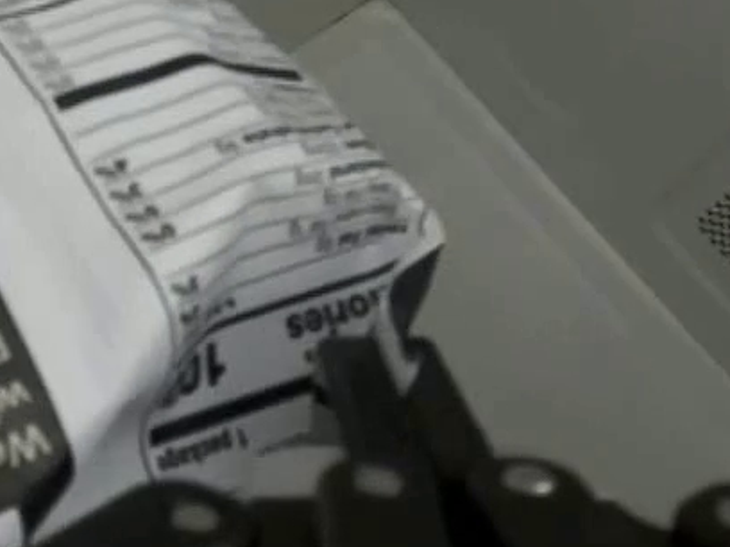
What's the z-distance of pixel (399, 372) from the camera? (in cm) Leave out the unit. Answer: 16
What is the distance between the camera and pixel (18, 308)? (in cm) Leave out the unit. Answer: 17
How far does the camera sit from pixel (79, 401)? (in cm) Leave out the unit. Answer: 17
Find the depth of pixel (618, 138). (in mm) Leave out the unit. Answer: 455
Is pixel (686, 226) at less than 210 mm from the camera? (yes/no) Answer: No.
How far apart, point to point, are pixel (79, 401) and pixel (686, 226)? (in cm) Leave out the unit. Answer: 32
